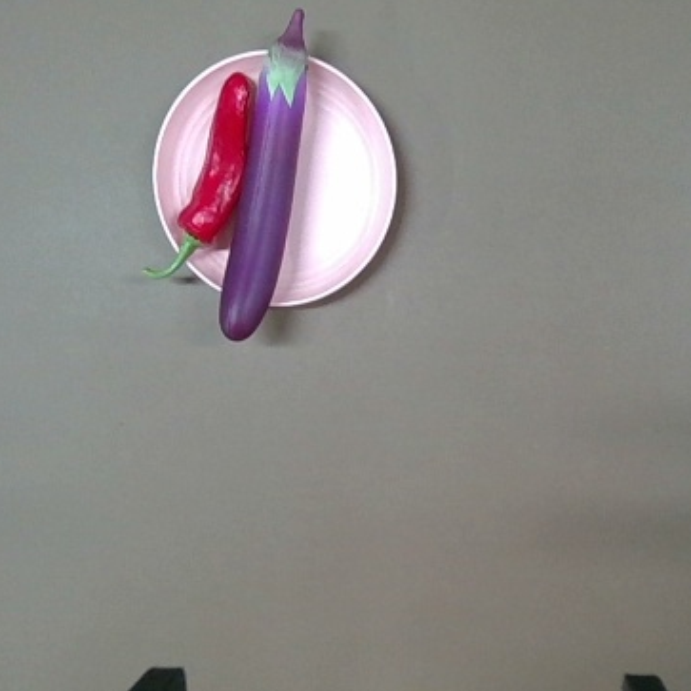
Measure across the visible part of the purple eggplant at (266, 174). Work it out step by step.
Real span ~ 3.7 cm
Endpoints: (246, 171), (294, 180)
Apparent span = sqrt((294 - 246)**2 + (180 - 171)**2) = 49 px
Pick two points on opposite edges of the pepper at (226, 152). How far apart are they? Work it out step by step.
Real span ~ 15.3 cm
Endpoints: (178, 269), (252, 90)
Apparent span = sqrt((252 - 178)**2 + (269 - 90)**2) = 194 px
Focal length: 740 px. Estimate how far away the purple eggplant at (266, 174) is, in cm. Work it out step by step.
Depth = focal length * real span / apparent span = 740 * 3.7 / 49 = 55.9 cm
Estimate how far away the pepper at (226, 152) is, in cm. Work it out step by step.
Depth = focal length * real span / apparent span = 740 * 15.3 / 194 = 58.4 cm
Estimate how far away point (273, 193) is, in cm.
56.2
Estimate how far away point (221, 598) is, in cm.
68.0
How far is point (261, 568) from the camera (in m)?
0.67
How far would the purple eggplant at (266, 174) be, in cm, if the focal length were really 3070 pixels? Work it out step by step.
Depth = focal length * real span / apparent span = 3070 * 3.7 / 49 = 231.8 cm
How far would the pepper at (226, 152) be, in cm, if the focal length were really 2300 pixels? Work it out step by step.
Depth = focal length * real span / apparent span = 2300 * 15.3 / 194 = 181.4 cm
